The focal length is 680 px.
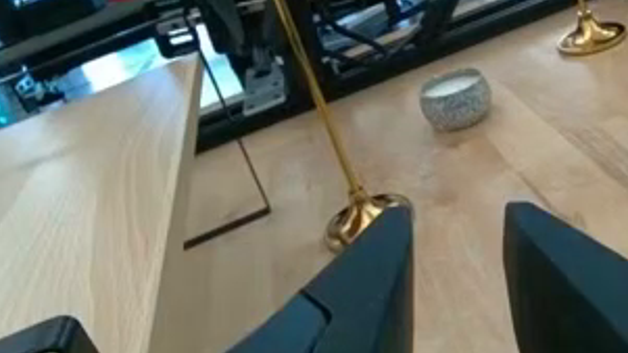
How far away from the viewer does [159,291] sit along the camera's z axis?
214 millimetres

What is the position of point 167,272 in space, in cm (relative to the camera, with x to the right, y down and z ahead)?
(-4.7, 3.1, 23.1)

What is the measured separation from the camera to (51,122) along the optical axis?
0.478m

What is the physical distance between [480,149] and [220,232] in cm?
22.5

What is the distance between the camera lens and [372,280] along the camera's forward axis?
78 millimetres

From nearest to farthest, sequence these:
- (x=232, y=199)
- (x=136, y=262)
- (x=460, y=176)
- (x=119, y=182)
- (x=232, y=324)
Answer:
(x=136, y=262)
(x=119, y=182)
(x=232, y=324)
(x=460, y=176)
(x=232, y=199)

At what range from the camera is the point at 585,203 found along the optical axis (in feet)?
1.351

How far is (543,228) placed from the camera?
91 mm

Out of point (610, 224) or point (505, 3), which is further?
point (505, 3)

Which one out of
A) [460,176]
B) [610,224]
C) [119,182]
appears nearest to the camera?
[119,182]

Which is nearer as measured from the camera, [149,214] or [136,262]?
[136,262]

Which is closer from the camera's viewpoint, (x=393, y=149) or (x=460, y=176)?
(x=460, y=176)

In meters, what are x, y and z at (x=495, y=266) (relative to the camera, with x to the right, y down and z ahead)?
(0.107, 0.053, 0.395)

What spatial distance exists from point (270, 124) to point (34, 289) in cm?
53.0

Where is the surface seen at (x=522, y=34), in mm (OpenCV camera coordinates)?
(229, -155, 713)

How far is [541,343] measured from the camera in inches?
3.41

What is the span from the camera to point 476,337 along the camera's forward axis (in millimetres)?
352

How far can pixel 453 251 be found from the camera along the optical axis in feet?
1.392

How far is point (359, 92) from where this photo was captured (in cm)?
74.7

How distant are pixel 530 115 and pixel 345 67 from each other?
0.967 feet

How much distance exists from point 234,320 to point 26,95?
0.876m

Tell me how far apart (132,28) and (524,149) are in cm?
73.6

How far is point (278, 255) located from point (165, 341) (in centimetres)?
30.8
